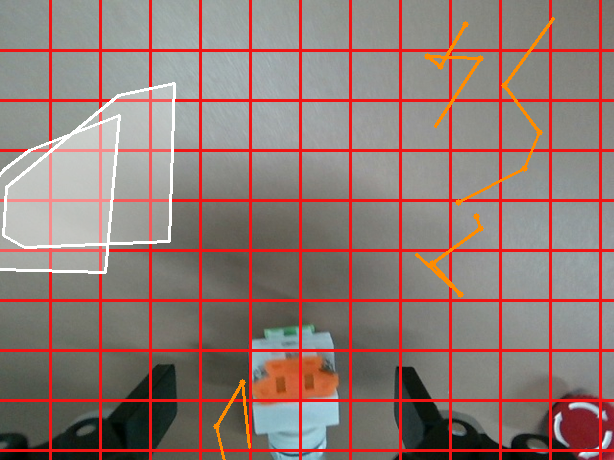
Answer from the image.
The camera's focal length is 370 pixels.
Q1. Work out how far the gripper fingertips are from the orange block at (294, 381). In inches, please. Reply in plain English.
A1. It measures 0.5 in.

